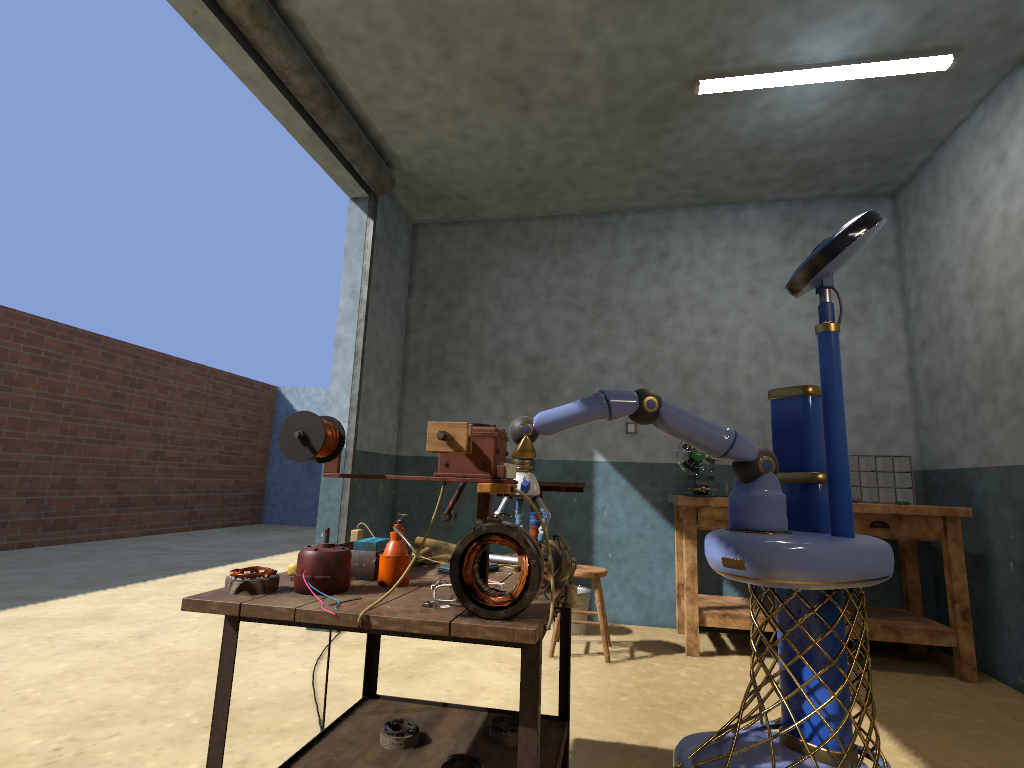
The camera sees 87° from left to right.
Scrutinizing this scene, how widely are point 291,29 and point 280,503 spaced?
29.435ft

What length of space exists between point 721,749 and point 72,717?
2.291 metres

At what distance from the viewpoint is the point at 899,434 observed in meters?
3.553

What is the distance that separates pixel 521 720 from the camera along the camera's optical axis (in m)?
0.967

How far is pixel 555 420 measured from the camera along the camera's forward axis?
1.324m

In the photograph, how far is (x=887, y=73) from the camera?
2657 millimetres

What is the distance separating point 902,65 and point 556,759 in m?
3.328

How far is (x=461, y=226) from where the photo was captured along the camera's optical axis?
4.453 meters

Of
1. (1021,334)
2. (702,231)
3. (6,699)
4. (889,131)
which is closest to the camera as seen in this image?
(6,699)

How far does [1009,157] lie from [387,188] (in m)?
3.510

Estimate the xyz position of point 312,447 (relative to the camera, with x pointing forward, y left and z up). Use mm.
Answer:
(933, 347, -111)

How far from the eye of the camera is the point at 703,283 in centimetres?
398.4

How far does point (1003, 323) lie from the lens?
9.048ft

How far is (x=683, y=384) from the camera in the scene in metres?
3.876

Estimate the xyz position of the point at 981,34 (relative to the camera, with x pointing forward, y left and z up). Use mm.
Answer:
(2491, -2183, 1625)

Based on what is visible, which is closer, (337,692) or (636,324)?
(337,692)

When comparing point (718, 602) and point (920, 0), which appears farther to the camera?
point (718, 602)

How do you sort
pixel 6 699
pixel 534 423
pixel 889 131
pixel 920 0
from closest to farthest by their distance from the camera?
pixel 534 423
pixel 6 699
pixel 920 0
pixel 889 131

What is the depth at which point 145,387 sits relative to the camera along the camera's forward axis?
7.526 metres

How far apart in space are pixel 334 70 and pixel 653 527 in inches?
134.38

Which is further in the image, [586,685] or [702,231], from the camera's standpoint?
[702,231]

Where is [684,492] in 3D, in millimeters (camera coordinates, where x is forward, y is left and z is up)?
(3739, -1204, -757)

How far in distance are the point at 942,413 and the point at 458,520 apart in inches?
127.06
